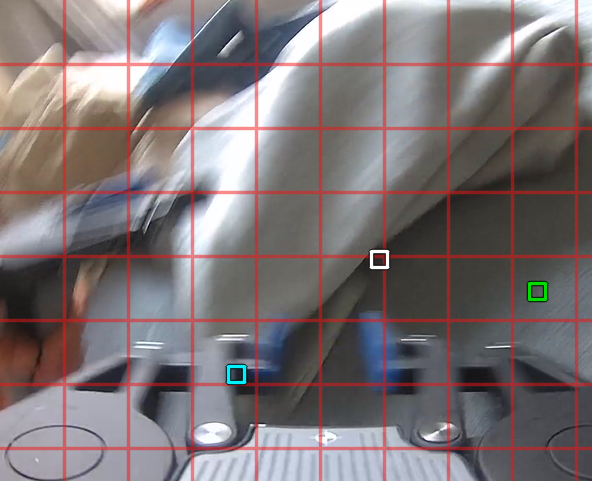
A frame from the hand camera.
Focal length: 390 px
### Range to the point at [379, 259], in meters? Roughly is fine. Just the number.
0.27

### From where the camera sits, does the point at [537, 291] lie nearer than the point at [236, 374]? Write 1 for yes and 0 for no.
0

